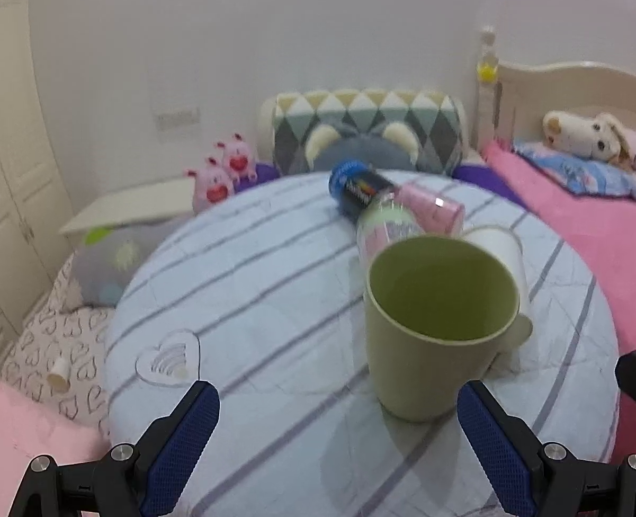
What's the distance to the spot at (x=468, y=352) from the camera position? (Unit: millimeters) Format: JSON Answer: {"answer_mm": 122}
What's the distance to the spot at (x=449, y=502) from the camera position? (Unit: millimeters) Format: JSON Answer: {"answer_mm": 135}
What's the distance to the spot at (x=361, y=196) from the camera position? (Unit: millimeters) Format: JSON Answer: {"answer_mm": 362}
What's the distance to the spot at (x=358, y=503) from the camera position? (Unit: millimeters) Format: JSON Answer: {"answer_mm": 144}
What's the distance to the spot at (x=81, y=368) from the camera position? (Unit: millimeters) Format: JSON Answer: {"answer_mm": 757}
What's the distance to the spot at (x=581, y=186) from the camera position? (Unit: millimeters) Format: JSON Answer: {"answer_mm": 763}
